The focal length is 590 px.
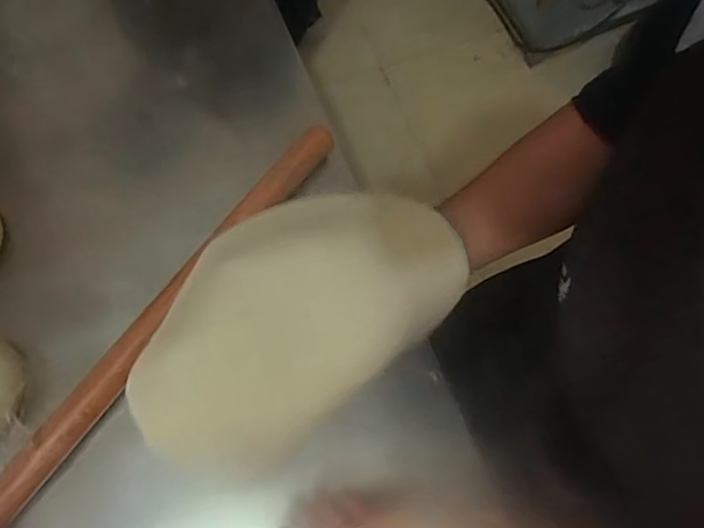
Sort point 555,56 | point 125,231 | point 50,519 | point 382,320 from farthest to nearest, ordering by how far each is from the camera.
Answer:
point 555,56
point 125,231
point 50,519
point 382,320

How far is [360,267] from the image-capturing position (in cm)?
42.0

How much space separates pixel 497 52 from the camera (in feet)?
5.39

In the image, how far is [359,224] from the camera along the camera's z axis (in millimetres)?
435

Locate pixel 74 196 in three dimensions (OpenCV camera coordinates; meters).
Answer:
(-0.308, -0.075, 0.638)

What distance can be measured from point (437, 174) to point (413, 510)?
1.23 metres

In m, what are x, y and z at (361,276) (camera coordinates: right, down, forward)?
(0.007, 0.009, 0.418)

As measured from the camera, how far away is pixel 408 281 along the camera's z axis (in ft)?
1.39

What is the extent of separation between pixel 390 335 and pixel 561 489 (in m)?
0.20

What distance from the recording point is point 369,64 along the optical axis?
158.1cm

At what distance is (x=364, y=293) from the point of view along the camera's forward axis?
1.369 ft

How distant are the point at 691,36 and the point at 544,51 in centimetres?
140.5

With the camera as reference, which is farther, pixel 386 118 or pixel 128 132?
pixel 386 118

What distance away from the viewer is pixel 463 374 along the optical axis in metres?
0.55

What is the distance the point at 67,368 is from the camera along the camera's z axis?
0.56 meters

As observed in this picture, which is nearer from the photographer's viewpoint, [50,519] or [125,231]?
[50,519]

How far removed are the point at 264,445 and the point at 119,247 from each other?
0.32 metres

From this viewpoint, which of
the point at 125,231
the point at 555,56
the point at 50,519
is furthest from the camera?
the point at 555,56

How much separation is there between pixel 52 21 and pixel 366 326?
554mm

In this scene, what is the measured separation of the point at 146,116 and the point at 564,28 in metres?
1.22

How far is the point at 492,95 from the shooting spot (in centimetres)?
164.6

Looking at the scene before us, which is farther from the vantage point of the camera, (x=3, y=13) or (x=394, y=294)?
(x=3, y=13)

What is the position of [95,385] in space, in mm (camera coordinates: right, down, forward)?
(-233, 110, 523)
